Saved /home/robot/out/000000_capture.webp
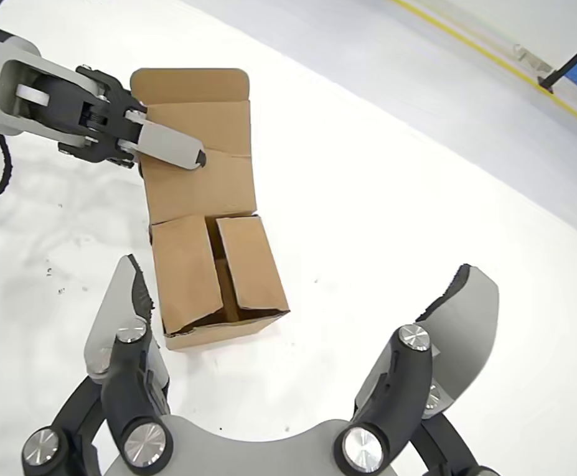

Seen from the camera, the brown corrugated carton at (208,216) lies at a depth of 0.220 metres.
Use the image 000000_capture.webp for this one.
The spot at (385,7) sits 2.138 metres from the camera.
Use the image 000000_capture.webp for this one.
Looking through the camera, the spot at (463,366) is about 0.073 metres away.
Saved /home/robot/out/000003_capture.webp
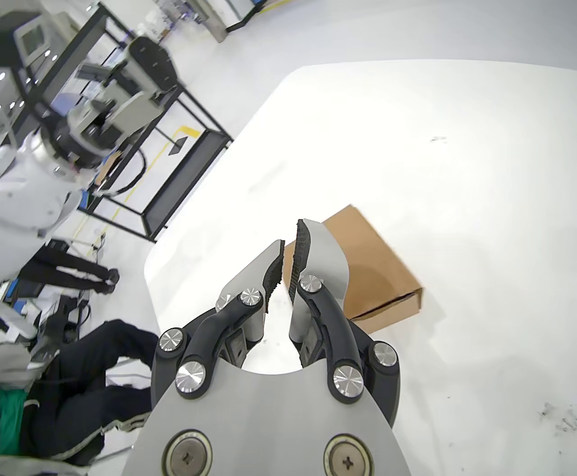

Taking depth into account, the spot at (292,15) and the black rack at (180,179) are 2.608 metres apart.
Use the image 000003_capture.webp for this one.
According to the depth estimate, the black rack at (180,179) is 1.373 metres from the camera.
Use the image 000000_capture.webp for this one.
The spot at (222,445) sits 0.057 metres from the camera.
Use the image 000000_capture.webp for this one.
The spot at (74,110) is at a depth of 0.152 metres.
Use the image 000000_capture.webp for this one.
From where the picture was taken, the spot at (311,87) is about 0.452 metres away.
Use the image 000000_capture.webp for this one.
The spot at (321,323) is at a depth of 0.294 metres.
